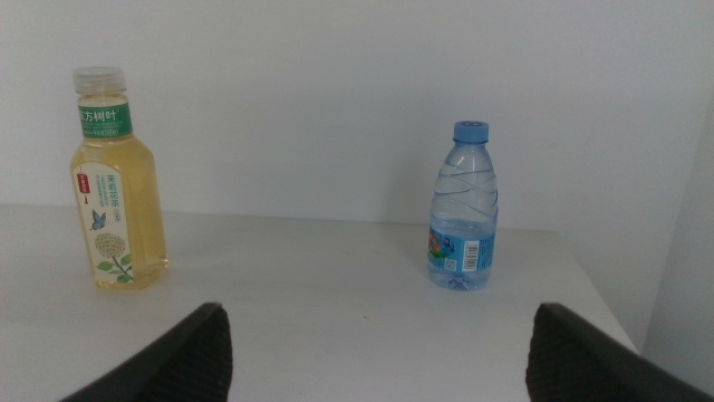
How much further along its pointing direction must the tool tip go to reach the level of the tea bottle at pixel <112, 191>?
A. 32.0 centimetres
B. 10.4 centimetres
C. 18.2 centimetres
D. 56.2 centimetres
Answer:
A
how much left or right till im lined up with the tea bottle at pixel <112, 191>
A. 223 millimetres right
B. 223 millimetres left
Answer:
B
